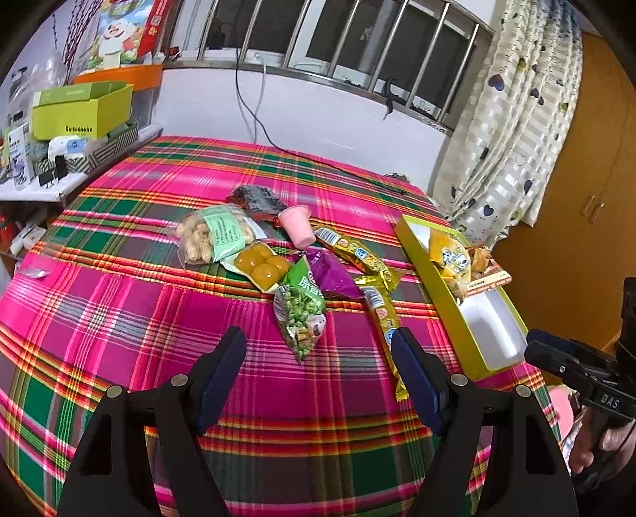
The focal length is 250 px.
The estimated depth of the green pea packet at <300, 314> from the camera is 0.184 metres.
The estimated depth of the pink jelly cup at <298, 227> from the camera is 0.283 metres.
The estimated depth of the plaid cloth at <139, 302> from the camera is 0.178 metres.
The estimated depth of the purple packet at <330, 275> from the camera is 0.227 metres.
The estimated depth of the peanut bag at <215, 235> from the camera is 0.227 metres.
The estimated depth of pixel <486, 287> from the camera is 0.311 metres.
